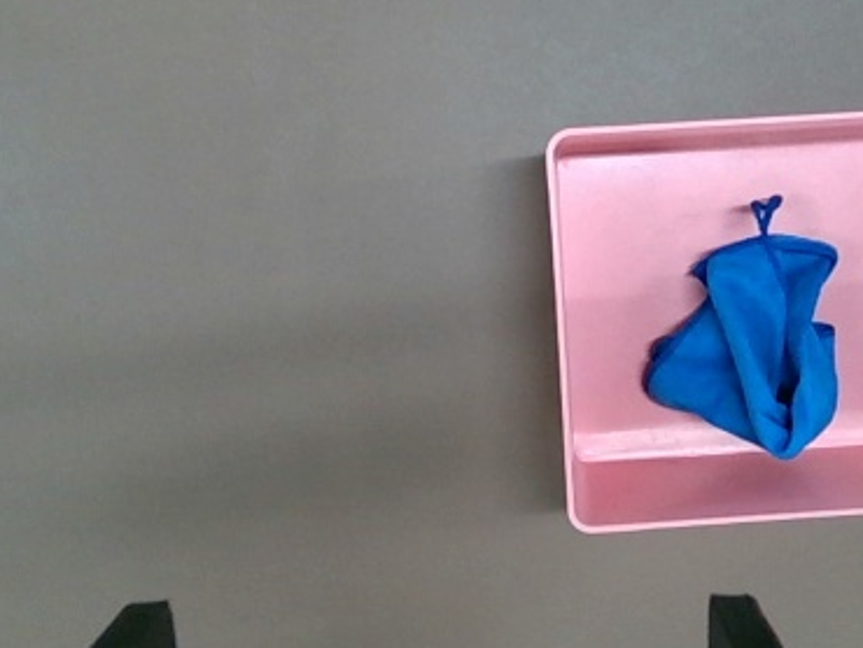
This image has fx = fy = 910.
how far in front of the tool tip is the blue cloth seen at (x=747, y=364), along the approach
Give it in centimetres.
39.8cm
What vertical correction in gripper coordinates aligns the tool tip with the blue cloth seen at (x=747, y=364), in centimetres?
Down by 3.6cm
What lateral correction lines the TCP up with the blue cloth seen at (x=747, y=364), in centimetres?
Right by 16.8cm
